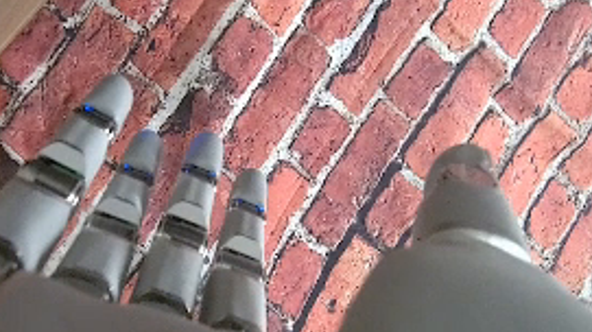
Question: Along the viewing direction, how far away is point x=287, y=123? Answer in a sentence.
Answer: The distance from the camera to point x=287, y=123 is 60.6 cm.

Question: What's the depth of point x=9, y=145 in this frame? Answer in a sentence.
Answer: The range from the camera to point x=9, y=145 is 48.4 cm.

Question: How far do you reckon point x=365, y=40 is from point x=354, y=103? Answer in a sentence.
Answer: The distance of point x=365, y=40 from point x=354, y=103 is about 7.5 cm.

Question: In terms of depth, which comes first from the camera: point x=475, y=75 or point x=278, y=271? Answer in a sentence.
Answer: For point x=475, y=75 versus point x=278, y=271, closer to the camera is point x=278, y=271.

Question: Estimate how far from the lens point x=365, y=40 is. Answer in a sentence.
Answer: The depth of point x=365, y=40 is 64.5 cm.

Question: Estimate the true distance between point x=278, y=271 and point x=287, y=123. Answer in a sentence.
Answer: The 3D distance between point x=278, y=271 and point x=287, y=123 comes to 17.0 cm.

Question: Quick check: how far is point x=475, y=75 from point x=339, y=228? Answer in a sentence.
Answer: A straight line from point x=475, y=75 to point x=339, y=228 would be 26.5 cm long.

